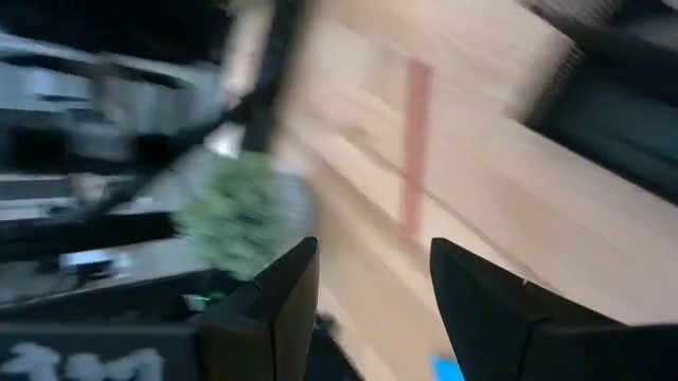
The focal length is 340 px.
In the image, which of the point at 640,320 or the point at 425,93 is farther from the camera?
the point at 425,93

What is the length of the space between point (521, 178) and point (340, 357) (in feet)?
0.98

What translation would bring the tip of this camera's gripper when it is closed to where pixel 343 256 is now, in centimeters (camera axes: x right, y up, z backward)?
(-0.7, -5.6, -28.5)

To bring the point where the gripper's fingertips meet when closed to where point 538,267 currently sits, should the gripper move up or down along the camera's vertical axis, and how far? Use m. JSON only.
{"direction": "down", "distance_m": 0.035}

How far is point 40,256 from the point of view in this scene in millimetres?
388

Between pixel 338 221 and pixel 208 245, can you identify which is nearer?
pixel 208 245

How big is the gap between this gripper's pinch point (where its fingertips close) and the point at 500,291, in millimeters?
45

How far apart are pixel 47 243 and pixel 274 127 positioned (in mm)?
299

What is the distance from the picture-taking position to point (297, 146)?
44.5cm

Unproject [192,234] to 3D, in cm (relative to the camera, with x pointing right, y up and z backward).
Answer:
(-15.8, -4.5, -36.4)

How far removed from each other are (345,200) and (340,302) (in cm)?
12.3

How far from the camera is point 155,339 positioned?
35mm

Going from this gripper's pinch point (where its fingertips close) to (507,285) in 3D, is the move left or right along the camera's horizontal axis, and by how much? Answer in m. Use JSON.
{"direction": "right", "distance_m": 0.025}

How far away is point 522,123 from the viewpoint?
242mm

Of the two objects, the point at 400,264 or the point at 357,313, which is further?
the point at 357,313

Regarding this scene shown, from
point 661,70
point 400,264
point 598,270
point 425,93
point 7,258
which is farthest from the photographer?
point 7,258

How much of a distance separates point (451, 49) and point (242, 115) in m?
0.27

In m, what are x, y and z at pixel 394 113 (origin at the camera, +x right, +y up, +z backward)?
(0.051, 0.074, -0.325)

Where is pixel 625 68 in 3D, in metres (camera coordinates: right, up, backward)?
(0.166, 0.072, -0.197)

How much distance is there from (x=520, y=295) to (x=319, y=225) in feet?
1.19

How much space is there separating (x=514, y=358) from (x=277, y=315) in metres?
0.04

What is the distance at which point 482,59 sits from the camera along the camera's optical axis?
0.26 metres

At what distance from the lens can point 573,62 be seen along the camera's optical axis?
21.5 centimetres

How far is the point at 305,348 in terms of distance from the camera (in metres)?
0.09

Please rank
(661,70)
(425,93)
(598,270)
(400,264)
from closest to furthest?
(661,70) → (598,270) → (425,93) → (400,264)

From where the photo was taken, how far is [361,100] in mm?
355

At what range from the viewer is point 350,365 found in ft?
1.32
